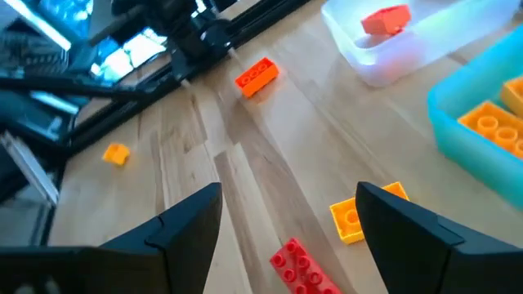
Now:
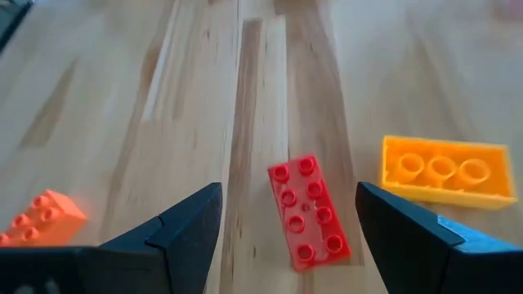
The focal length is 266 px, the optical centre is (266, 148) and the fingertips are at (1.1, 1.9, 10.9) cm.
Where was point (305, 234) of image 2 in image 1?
out of view
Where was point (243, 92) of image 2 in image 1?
[233, 210]
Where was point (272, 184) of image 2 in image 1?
[276, 270]
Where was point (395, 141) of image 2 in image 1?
[338, 206]
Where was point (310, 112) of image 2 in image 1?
[282, 205]
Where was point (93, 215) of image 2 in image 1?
out of view
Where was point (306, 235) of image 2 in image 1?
out of view
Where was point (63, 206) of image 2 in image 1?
out of view
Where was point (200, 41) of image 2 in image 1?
[189, 182]
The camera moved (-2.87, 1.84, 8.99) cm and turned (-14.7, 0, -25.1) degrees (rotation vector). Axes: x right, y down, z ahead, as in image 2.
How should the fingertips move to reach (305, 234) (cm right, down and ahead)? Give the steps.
Same point in image 1: out of view, so can't triangulate
Depth ~ 14.8 cm
Right of the camera = (x - centre x) * depth / focal length = (305 - 266) * 14.8 / 266 = 2.2 cm
Down from the camera = (y - centre y) * depth / focal length = (234 - 148) * 14.8 / 266 = 4.8 cm
Offset = (right, down, depth) - fingertips = (2.2, 4.8, 14.8) - (1.1, 1.9, 10.9) = (1.1, 2.9, 3.9) cm
If I closed now, would that point be between the fingertips? no
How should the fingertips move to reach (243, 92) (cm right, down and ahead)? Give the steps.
Same point in image 1: (233, 210)
Lens distortion: small
Without the rotation = (233, 210) rotated by (14.7, 0, 25.1) degrees = (225, 123)
Shift in y = 123 - 92 = 31 px
Pixels from centre = 123 - 148 = -25 px
Depth = (focal length * move down - pixels from centre * move ahead) / shift = (266 * 1.84 - (-25) * 8.99) / 31 = (489.44 - (-224.75)) / 31 = 714.19 / 31 = 23.0 cm
Right of the camera = (x - centre x) * depth / focal length = (243 - 266) * 23.0 / 266 = -2.0 cm
Down from the camera = (y - centre y) * depth / focal length = (92 - 148) * 23.0 / 266 = -4.8 cm
Offset = (right, down, depth) - fingertips = (-2.0, -4.8, 23.0) - (1.1, 1.9, 10.9) = (-3.1, -6.7, 12.1) cm
If I closed now, would that point be between the fingertips? no
